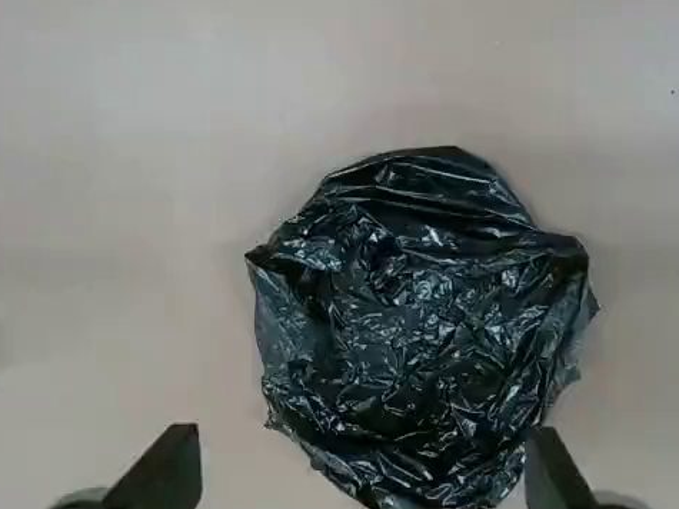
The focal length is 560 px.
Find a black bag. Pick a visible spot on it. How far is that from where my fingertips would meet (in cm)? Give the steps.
Where the fingertips would meet: at (366, 435), depth ~ 15.6 cm
Black bag: at (420, 330), depth ~ 57.6 cm
Ahead = object depth - fingertip depth = 57.6 - 15.6 = 42.0 cm
Right of the fingertips ~ 3.4 cm
Down from the fingertips ~ 2.8 cm
Straight-line distance = sqrt(ahead**2 + right**2 + down**2) = sqrt(42.0**2 + 3.4**2 + 2.8**2) = 42.2 cm
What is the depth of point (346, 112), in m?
0.531
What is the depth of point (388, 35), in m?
0.513
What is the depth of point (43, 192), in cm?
56.0
